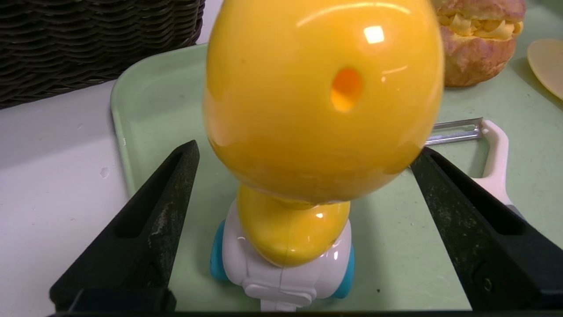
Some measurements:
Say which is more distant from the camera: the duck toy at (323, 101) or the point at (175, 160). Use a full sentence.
Looking at the duck toy at (323, 101) and the point at (175, 160), the one further back is the point at (175, 160).
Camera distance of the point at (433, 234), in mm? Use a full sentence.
From where the picture was taken, the point at (433, 234) is about 142 mm away.
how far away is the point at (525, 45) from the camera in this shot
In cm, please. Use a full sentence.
The distance between the lens and the point at (525, 45) is 23.3 cm.
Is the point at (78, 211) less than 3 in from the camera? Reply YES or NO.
NO
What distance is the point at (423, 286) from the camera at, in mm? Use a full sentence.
The point at (423, 286) sits 129 mm from the camera.
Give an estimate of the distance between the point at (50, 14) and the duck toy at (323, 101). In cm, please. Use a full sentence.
The point at (50, 14) and the duck toy at (323, 101) are 15.9 cm apart.
